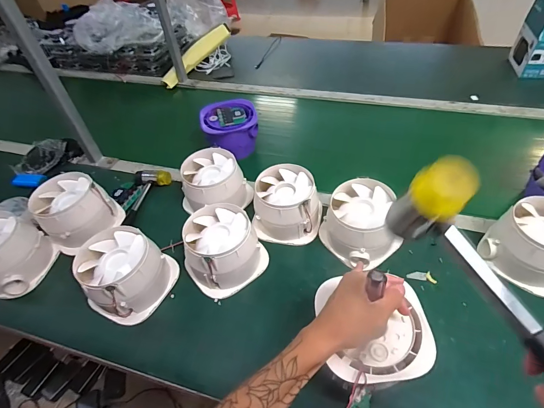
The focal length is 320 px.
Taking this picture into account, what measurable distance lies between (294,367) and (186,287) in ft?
0.928

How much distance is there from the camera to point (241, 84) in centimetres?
101.4

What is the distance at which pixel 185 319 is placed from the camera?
0.533 metres

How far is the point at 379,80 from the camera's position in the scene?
1220mm

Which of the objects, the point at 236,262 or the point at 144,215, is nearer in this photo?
the point at 236,262

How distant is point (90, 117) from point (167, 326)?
0.789m

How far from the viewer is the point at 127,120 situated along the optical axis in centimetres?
111.4

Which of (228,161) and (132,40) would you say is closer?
(228,161)

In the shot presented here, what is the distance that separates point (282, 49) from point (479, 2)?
1.637 metres

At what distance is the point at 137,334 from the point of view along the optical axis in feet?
1.723

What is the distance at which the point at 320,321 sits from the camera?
0.362 metres

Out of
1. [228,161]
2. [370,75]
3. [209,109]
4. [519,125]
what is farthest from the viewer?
[370,75]

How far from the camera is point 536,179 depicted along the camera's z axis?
0.612 metres

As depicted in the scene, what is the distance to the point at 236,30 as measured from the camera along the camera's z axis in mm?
2540

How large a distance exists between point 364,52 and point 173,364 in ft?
4.174

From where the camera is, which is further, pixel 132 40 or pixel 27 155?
pixel 132 40

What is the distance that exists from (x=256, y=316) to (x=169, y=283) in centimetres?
16.9

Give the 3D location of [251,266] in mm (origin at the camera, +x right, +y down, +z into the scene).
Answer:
(-36, 113, 576)

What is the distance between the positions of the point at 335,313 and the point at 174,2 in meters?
1.164

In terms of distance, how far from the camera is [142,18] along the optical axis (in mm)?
1124

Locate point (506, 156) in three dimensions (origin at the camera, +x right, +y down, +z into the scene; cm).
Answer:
(76.6, -15.5, 100.1)

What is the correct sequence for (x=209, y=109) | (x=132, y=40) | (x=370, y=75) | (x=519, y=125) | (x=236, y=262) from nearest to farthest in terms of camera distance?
1. (x=236, y=262)
2. (x=209, y=109)
3. (x=519, y=125)
4. (x=132, y=40)
5. (x=370, y=75)

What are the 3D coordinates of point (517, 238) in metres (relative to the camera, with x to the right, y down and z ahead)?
(0.390, 0.055, 0.486)
